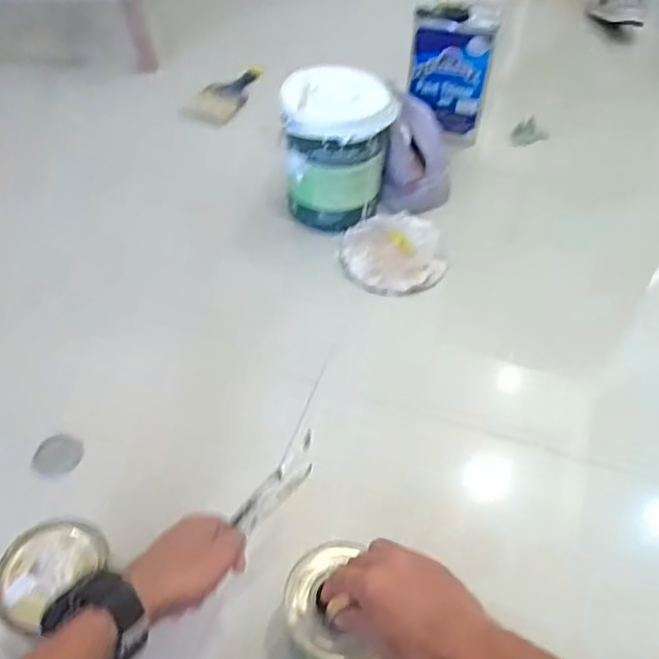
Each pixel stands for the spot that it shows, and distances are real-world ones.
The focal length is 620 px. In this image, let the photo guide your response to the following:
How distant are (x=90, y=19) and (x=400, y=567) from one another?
57.86 inches

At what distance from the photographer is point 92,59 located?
4.958 ft

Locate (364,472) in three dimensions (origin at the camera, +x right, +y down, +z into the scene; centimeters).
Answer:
(4.4, 18.2, 79.0)

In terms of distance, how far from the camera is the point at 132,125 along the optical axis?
1.65 m

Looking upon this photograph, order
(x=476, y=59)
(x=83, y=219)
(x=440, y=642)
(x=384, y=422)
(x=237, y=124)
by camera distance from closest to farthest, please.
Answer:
(x=440, y=642) → (x=384, y=422) → (x=476, y=59) → (x=237, y=124) → (x=83, y=219)

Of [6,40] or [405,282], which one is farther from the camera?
[6,40]

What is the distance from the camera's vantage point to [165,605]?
0.42 m

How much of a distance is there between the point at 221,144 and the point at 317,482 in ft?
2.60

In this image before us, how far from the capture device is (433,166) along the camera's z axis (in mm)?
1074

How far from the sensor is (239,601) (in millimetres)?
682

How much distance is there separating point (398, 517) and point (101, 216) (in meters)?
1.30

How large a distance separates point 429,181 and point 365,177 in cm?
14.0

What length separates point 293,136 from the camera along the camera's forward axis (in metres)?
0.97

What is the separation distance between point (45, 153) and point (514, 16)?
73.98 inches

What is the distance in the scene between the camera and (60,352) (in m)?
1.08

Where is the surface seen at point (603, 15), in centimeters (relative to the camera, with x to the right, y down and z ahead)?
(70.3, -80.7, 160.0)

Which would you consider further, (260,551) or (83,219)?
(83,219)

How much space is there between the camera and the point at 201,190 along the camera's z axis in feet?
4.36

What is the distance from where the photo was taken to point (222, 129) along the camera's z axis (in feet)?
4.19

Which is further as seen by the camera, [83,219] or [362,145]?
[83,219]

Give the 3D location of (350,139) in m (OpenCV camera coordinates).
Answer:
(0.033, -0.290, 0.949)

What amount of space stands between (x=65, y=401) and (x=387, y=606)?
30.29 inches

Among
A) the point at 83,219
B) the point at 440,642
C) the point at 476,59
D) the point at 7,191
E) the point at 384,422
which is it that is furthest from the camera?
the point at 83,219
